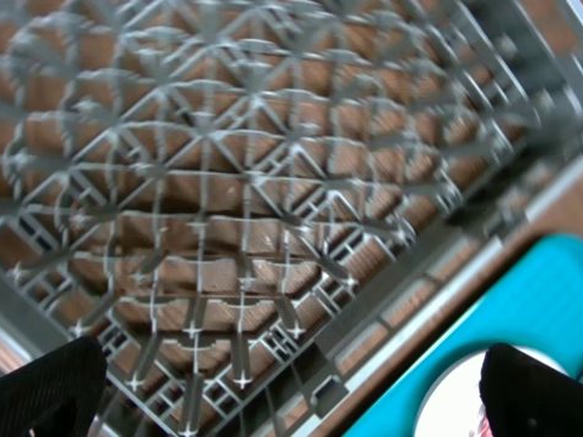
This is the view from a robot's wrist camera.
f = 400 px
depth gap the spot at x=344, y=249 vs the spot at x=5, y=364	8.8 cm
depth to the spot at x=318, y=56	35.0 cm
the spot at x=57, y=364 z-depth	7.8 cm
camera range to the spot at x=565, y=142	33.7 cm
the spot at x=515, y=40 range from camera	34.9 cm
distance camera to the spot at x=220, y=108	34.2 cm
